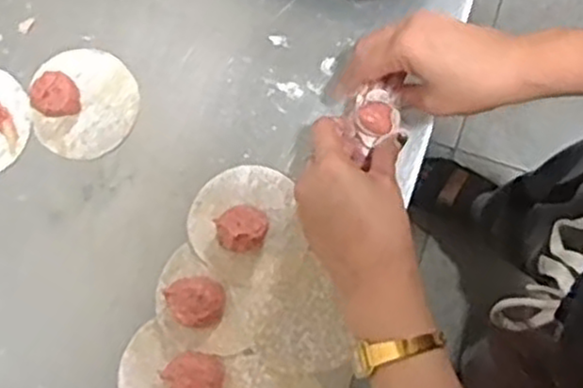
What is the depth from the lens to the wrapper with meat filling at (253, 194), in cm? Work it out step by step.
Opposite edges: (241, 164), (241, 286)
Actual span across the line of sight ~ 8.7 cm
Span in the image = 286 - 164 = 122 px
Focal length ~ 740 px
Distance from the camera = focal length * actual span / span in the image = 740 * 8.7 / 122 = 52.8 cm
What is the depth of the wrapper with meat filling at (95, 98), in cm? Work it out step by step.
Opposite edges: (30, 104), (140, 104)
Actual span across the line of sight ~ 8.3 cm
Span in the image = 140 - 30 = 110 px
Distance from the camera = focal length * actual span / span in the image = 740 * 8.3 / 110 = 55.8 cm
